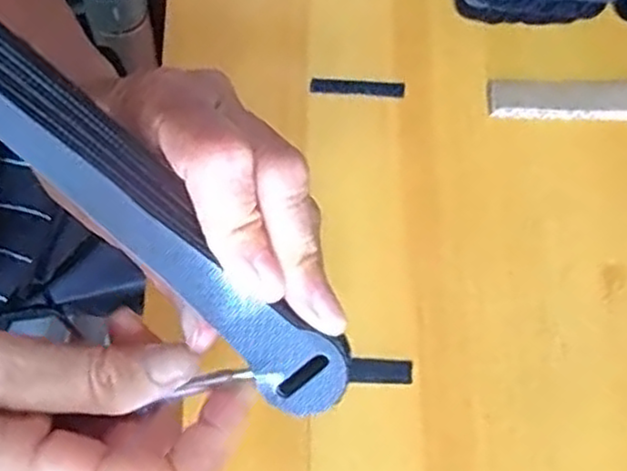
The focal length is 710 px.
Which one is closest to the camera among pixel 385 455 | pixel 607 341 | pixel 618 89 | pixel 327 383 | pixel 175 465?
pixel 175 465

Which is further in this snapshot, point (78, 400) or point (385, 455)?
point (385, 455)

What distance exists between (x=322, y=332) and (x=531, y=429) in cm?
15.1

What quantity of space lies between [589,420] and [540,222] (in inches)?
3.67

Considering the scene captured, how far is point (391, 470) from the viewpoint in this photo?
30.1 cm

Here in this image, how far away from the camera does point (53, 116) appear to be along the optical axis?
182 millimetres

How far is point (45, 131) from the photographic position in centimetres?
18.0

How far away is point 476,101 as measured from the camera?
37.5cm

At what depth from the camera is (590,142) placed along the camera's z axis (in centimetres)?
37.3

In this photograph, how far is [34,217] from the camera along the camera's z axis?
375 millimetres

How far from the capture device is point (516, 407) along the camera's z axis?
319 mm

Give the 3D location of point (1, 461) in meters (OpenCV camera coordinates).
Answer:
(-0.083, 0.060, 0.176)

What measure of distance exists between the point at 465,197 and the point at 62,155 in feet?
0.724

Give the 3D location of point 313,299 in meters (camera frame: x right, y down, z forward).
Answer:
(-0.001, 0.019, 0.206)

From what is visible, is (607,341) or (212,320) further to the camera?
(607,341)

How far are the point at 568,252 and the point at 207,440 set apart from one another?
21.6 centimetres

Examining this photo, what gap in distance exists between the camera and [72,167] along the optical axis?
0.612 feet

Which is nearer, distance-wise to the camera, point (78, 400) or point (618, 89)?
point (78, 400)

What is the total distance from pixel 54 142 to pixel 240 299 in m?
0.067

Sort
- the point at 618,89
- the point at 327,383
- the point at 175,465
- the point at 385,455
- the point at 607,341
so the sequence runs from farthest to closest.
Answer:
the point at 618,89 > the point at 607,341 > the point at 385,455 > the point at 327,383 > the point at 175,465

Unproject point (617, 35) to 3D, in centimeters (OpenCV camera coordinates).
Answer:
(15.5, -10.2, 40.0)

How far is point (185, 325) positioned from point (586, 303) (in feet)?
0.682

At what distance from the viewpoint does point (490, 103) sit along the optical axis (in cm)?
37.2
